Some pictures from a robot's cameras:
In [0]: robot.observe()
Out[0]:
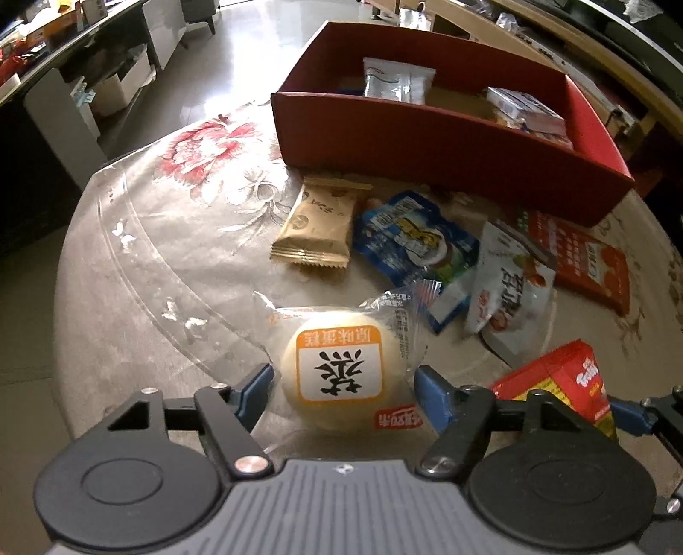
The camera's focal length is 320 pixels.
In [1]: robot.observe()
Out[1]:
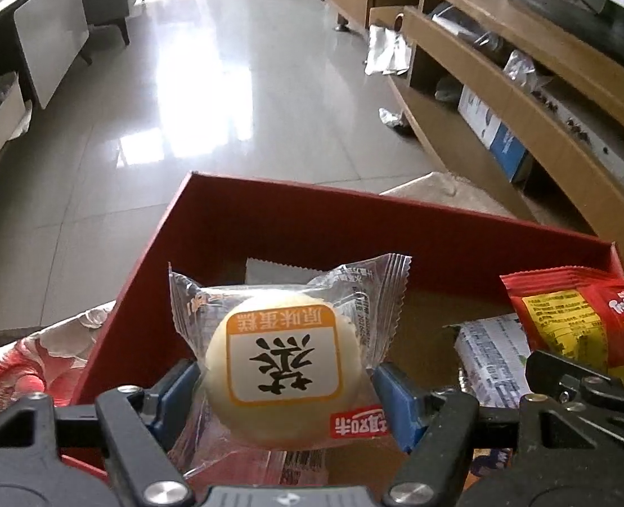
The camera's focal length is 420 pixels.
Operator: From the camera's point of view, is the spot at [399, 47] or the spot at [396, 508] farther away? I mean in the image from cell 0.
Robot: The spot at [399, 47]
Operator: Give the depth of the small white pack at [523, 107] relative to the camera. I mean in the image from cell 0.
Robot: 20.1 cm
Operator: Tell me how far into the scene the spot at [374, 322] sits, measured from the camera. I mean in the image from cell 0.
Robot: 12.7 cm
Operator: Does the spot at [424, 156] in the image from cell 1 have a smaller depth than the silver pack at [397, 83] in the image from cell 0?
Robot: No
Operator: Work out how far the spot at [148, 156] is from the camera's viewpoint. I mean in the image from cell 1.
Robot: 82.9 cm
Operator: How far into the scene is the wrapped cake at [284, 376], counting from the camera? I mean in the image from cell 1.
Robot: 11.8 cm
